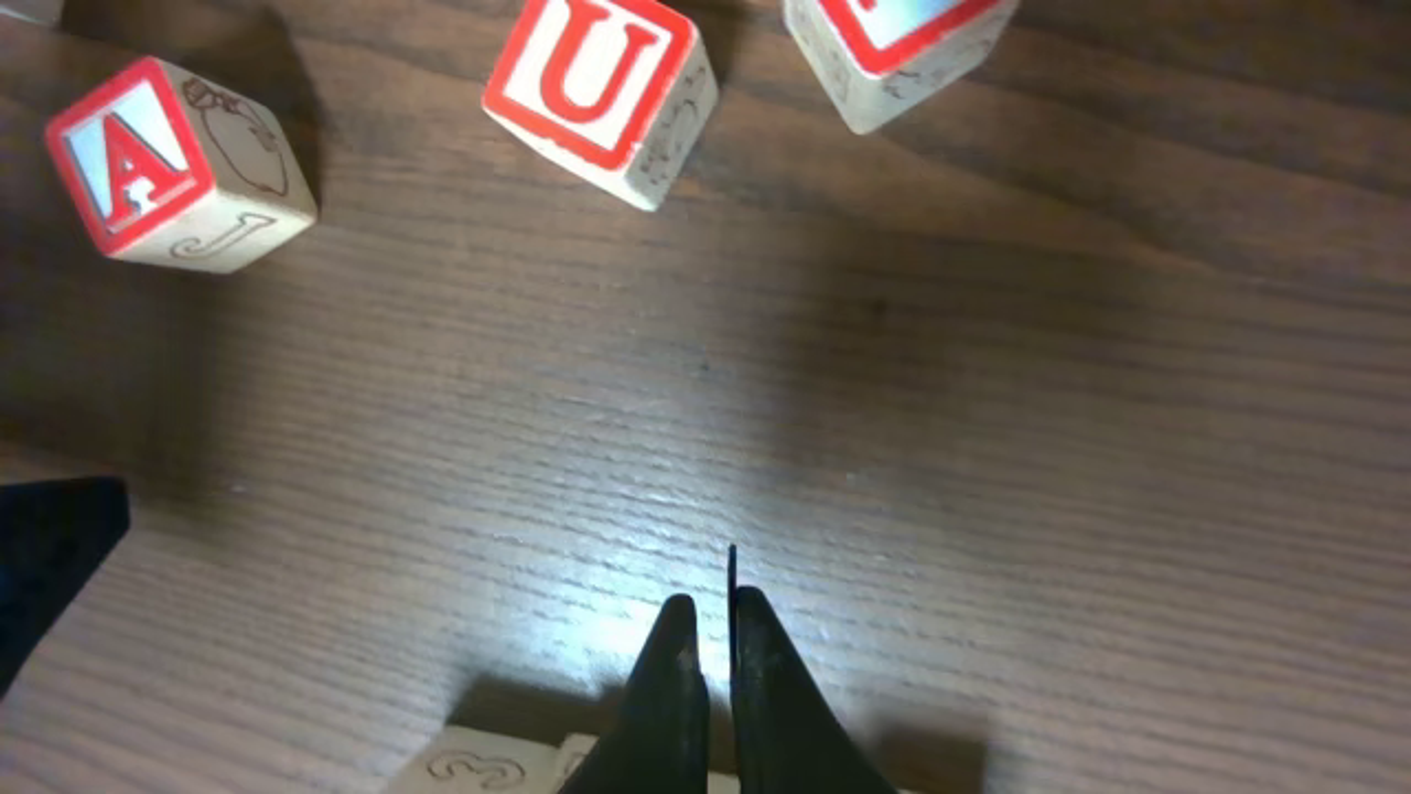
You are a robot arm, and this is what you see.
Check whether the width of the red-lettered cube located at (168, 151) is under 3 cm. No.
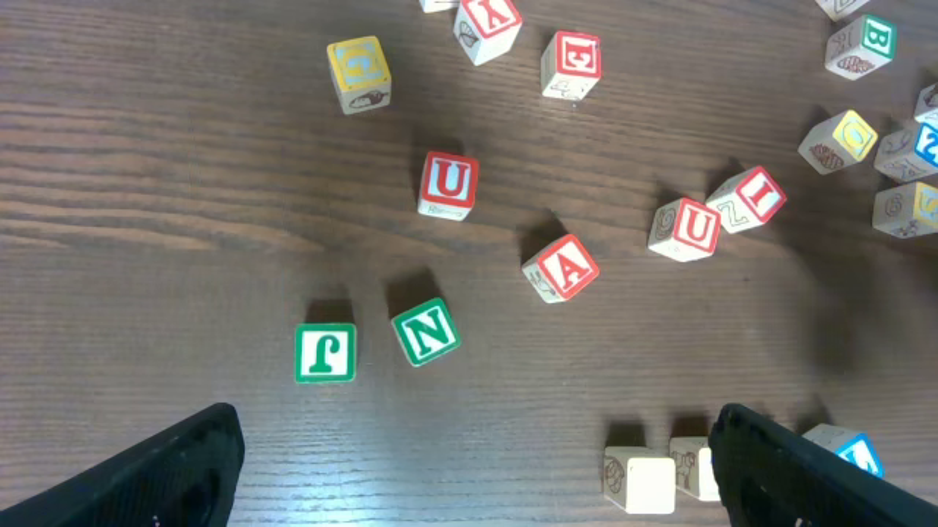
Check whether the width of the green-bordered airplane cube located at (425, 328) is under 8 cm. Yes.
